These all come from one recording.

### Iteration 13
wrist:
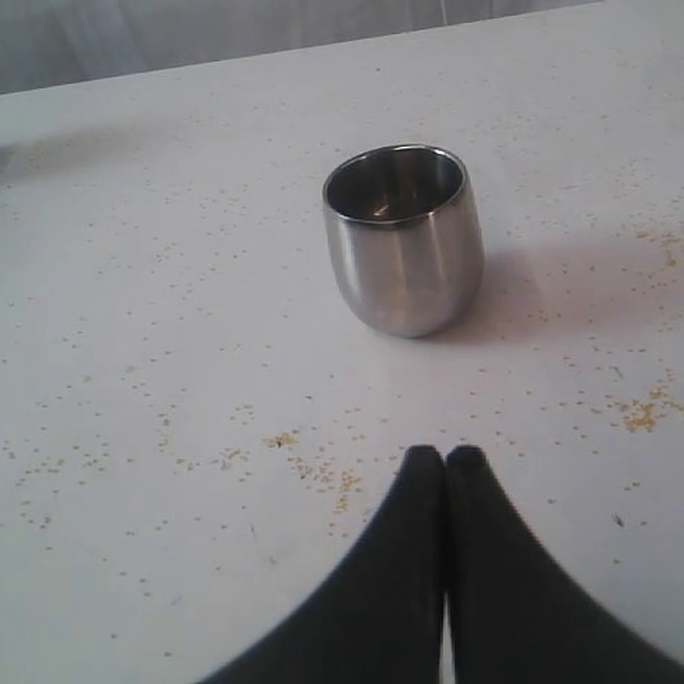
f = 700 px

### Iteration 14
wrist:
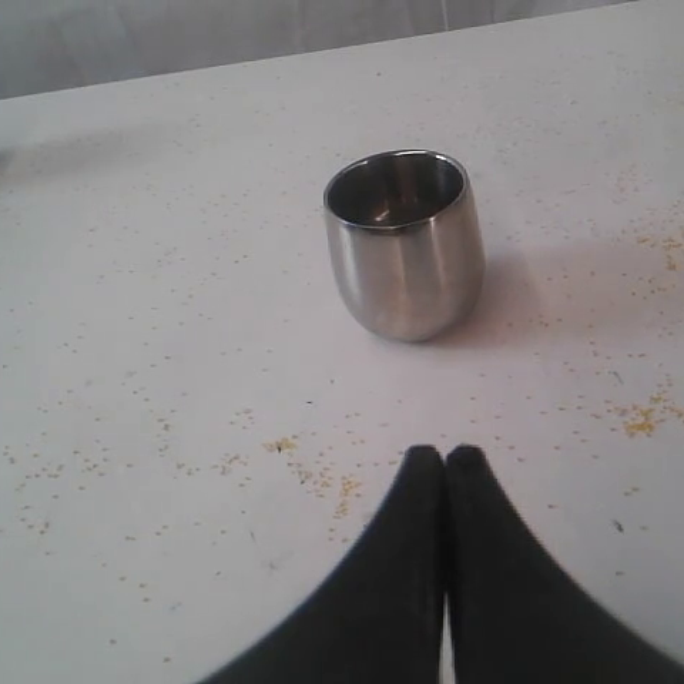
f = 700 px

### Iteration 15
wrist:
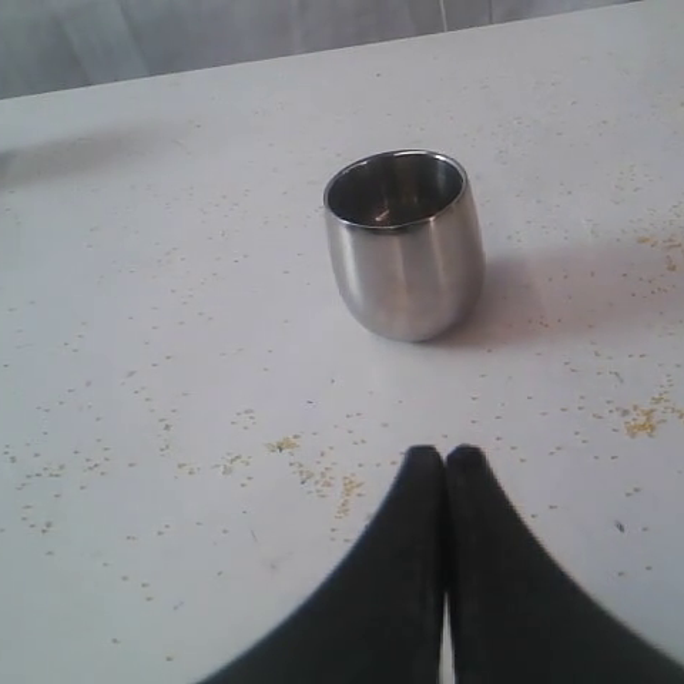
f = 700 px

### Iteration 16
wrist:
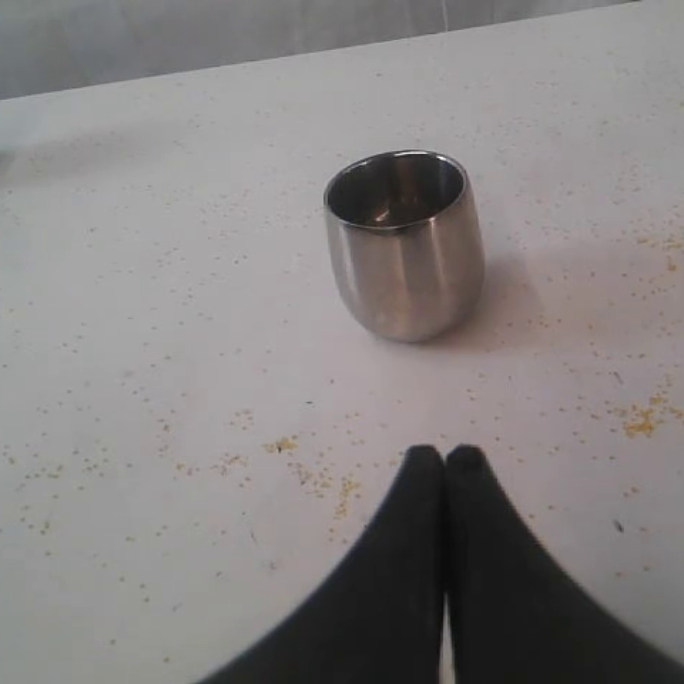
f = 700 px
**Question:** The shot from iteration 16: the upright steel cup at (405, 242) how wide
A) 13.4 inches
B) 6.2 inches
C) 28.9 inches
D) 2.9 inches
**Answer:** D

